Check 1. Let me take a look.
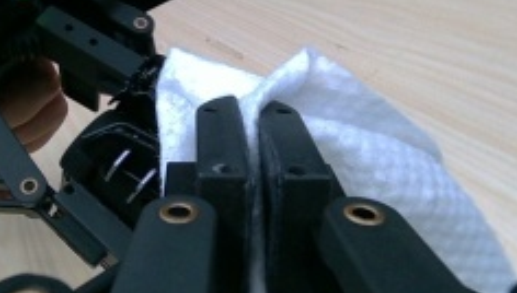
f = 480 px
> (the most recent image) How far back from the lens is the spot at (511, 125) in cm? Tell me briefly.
I'd say 28 centimeters.
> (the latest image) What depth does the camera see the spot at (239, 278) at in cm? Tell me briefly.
I'd estimate 8 centimeters.
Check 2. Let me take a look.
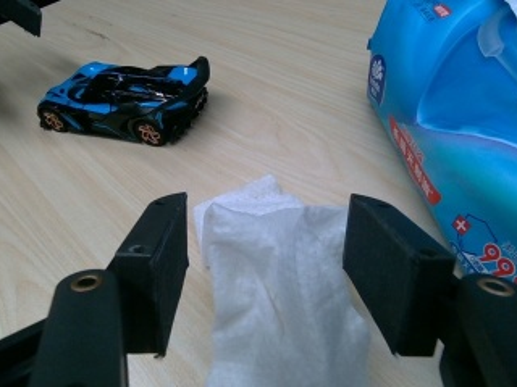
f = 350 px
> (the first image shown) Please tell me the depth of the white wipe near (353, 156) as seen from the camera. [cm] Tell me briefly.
I'd say 11 centimeters.
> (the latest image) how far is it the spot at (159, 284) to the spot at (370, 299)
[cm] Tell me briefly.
They're about 5 centimeters apart.
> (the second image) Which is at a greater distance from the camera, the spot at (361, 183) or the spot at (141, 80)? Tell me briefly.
The spot at (141, 80) is further.
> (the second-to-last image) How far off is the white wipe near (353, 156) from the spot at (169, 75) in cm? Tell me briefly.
They're about 6 centimeters apart.
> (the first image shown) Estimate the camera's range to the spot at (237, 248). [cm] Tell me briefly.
8 centimeters or so.
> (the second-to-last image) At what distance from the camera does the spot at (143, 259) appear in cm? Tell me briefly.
Approximately 6 centimeters.
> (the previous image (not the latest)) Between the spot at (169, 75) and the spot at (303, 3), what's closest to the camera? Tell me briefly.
Should be the spot at (169, 75).
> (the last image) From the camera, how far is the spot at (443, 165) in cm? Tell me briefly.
That's 15 centimeters.
